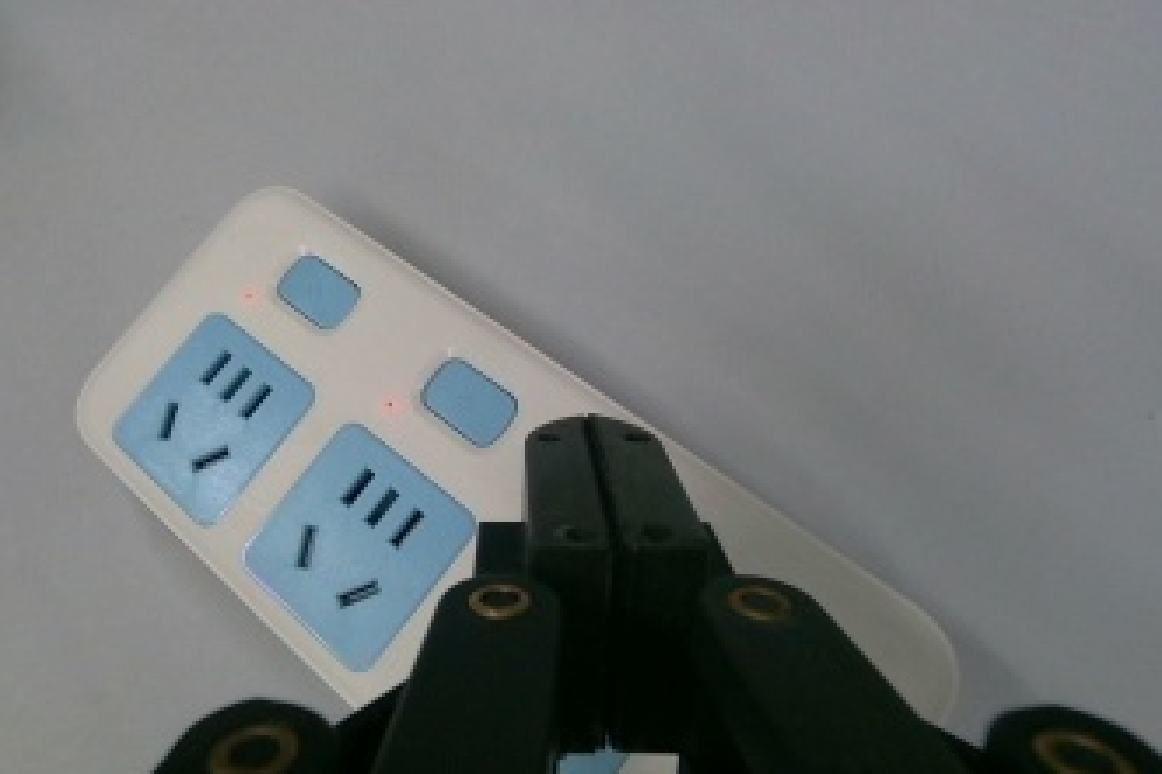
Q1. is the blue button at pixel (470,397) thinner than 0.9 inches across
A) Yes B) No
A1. A

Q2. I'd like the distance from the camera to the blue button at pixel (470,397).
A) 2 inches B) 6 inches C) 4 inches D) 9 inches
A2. B

